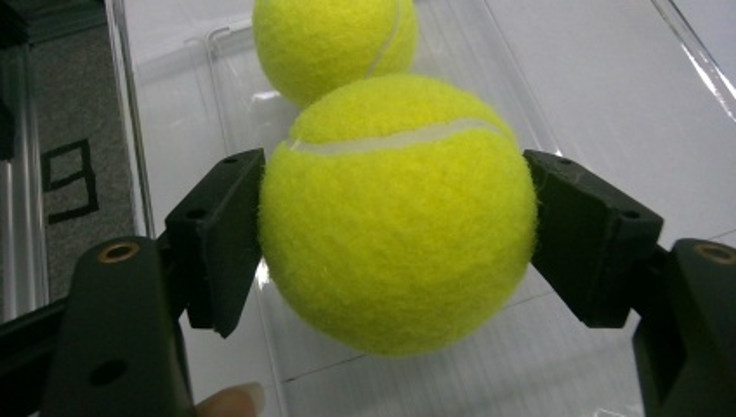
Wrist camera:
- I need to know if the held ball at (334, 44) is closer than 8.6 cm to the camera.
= No.
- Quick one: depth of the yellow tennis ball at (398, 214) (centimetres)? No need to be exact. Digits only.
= 8
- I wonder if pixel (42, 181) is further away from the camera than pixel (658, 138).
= Yes.
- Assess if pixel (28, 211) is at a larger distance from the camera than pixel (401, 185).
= Yes.
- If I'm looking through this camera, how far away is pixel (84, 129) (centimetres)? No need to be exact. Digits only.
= 96
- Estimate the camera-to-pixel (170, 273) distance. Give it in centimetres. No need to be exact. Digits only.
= 8
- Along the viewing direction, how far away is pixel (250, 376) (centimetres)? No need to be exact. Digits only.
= 15
